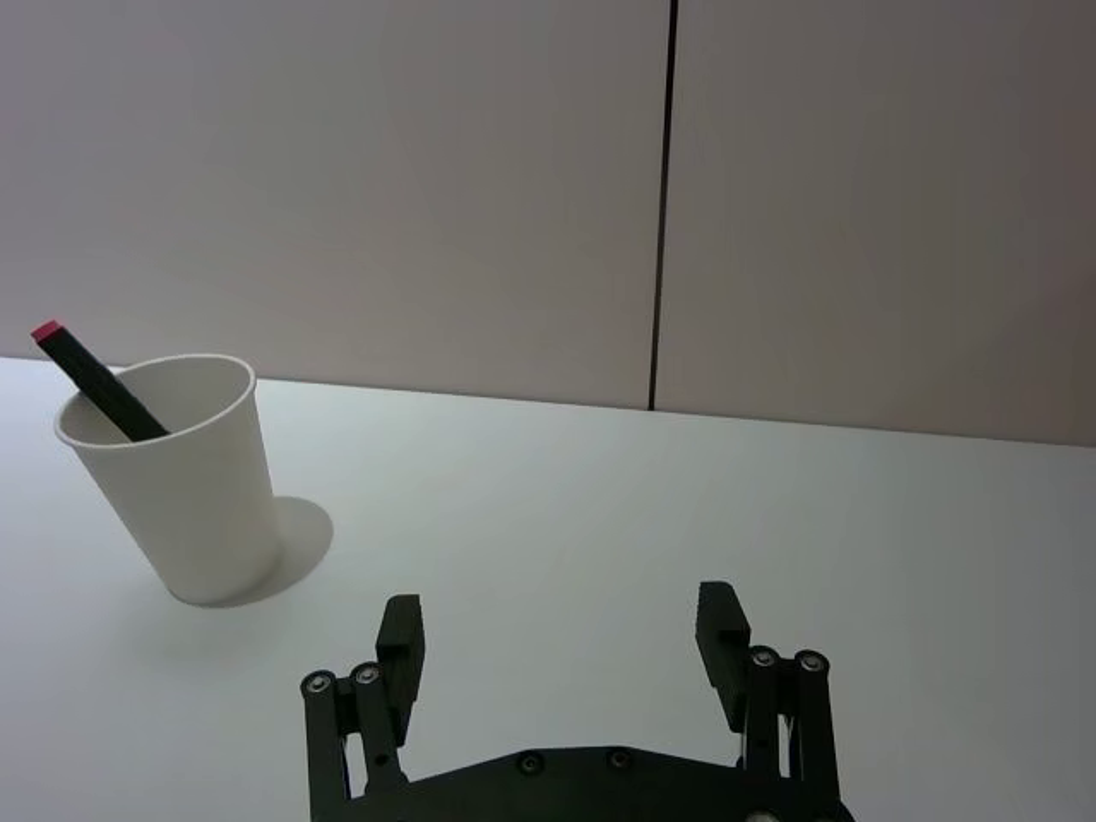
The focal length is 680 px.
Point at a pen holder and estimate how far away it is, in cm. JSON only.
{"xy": [192, 495], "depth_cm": 31.8}
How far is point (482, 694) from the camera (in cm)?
31.6
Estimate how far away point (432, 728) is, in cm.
30.1
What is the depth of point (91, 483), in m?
0.451
